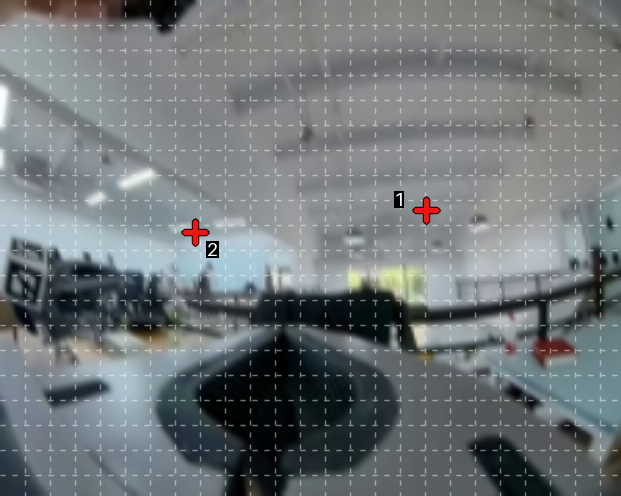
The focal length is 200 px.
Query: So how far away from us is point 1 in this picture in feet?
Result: 17.4
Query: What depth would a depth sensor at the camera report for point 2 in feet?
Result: 18.1
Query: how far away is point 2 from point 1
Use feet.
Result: 22.8
